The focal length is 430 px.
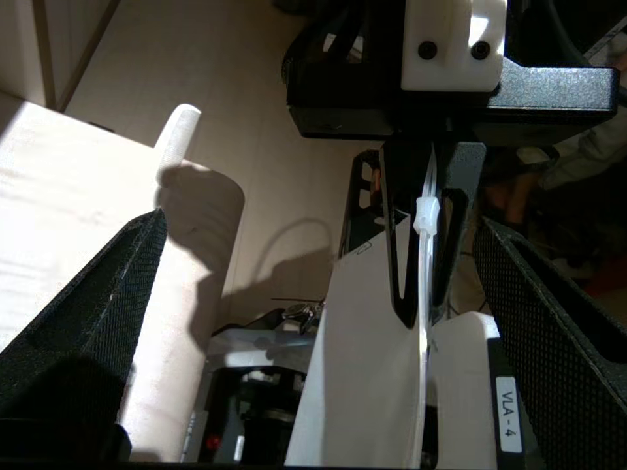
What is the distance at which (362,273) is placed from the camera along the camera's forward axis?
0.20 meters

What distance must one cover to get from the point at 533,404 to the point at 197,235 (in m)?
0.31

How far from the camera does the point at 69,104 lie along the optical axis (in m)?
1.18

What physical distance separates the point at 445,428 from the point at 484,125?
0.677ft

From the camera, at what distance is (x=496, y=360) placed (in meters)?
0.26

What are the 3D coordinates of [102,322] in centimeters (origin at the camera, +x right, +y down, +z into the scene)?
(-4.2, 1.7, 8.1)

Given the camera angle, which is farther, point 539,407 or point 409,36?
point 409,36

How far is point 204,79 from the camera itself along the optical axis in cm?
145.3

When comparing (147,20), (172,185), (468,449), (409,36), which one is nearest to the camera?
(409,36)

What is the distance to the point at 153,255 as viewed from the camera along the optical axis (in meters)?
0.11

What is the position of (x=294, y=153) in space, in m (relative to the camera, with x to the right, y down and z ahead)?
(-0.068, -0.287, 1.517)

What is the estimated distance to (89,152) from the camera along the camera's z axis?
1.157ft

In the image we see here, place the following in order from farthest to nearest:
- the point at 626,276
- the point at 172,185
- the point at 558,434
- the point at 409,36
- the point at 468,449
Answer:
1. the point at 626,276
2. the point at 172,185
3. the point at 468,449
4. the point at 409,36
5. the point at 558,434

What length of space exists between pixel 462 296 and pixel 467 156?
1475mm

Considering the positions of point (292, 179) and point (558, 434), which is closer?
point (558, 434)

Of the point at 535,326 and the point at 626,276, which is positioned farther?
the point at 626,276

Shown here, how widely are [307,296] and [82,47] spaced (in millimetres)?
969

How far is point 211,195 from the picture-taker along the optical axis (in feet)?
1.27

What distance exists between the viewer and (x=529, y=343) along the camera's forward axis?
93 mm

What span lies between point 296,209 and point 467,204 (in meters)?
1.26

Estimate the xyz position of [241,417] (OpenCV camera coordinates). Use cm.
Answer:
(-13.8, 35.0, 80.0)

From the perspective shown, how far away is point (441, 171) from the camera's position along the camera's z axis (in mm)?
156

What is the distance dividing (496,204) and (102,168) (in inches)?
65.37
